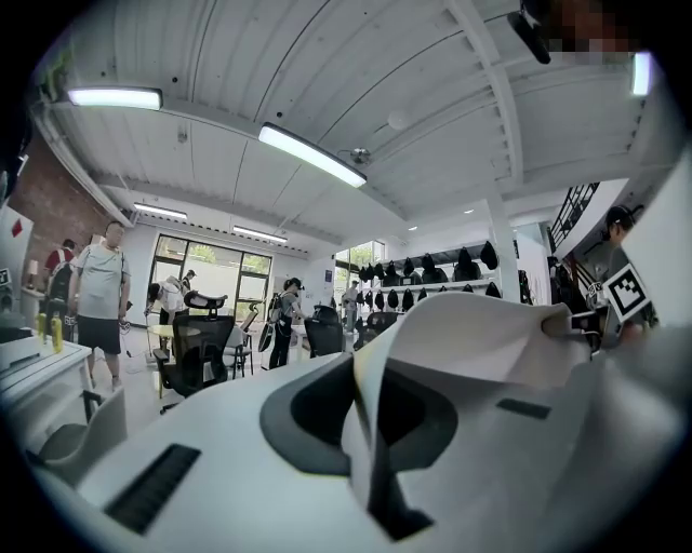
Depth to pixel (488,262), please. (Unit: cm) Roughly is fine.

~132 centimeters

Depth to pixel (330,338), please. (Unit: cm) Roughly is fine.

~139 centimeters

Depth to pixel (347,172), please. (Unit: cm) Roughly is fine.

~152 centimeters

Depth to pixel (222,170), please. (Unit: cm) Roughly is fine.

~172 centimeters

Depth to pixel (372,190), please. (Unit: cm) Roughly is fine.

~222 centimeters

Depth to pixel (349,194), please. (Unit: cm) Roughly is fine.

~241 centimeters

